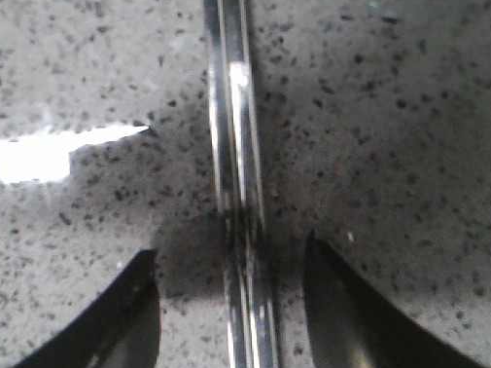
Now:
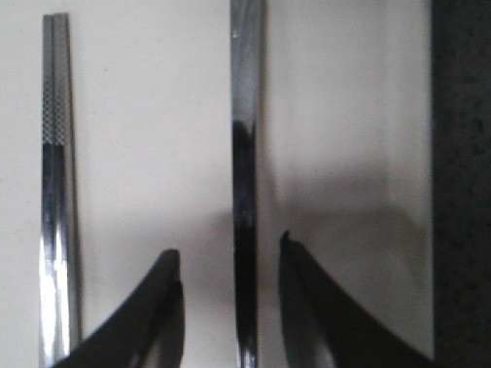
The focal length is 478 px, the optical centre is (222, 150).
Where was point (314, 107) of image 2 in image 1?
out of view
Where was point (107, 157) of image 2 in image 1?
out of view
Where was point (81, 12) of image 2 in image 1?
out of view
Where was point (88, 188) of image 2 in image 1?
out of view
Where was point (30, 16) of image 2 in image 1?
out of view
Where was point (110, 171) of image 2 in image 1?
out of view
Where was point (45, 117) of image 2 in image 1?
out of view
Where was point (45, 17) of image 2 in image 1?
out of view
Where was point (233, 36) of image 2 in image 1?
out of view
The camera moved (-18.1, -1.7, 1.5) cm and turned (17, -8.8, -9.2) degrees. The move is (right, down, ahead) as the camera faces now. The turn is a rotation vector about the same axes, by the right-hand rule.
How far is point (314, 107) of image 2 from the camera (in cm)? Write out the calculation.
Match in image 1: out of view, so can't triangulate
Depth by eye ≈ 13.5 cm
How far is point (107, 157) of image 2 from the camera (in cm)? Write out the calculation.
Match in image 1: out of view, so can't triangulate
Depth by eye ≈ 14.9 cm
